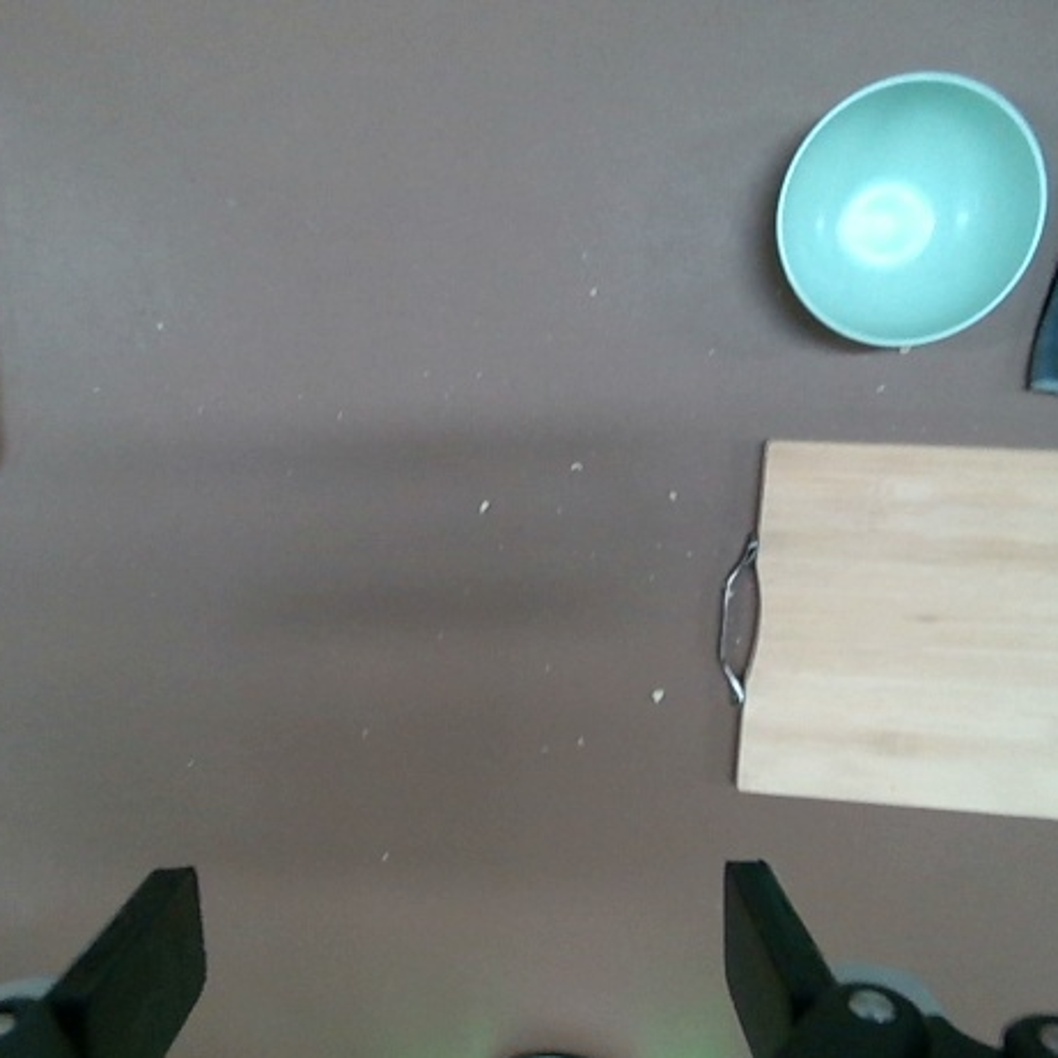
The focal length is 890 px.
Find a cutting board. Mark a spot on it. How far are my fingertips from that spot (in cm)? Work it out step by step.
Where the fingertips would meet: pixel (465, 877), depth ~ 16.4 cm
Cutting board: pixel (955, 652), depth ~ 54.7 cm
Forward = object depth - fingertip depth = 54.7 - 16.4 = 38.3 cm
Right of the fingertips ~ 27.8 cm
Down from the fingertips ~ 0.1 cm
Total distance = sqrt(forward**2 + right**2 + down**2) = sqrt(38.3**2 + 27.8**2 + 0.1**2) = 47.3 cm
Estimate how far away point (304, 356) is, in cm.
57.4
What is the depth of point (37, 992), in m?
0.750
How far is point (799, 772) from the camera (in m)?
0.582
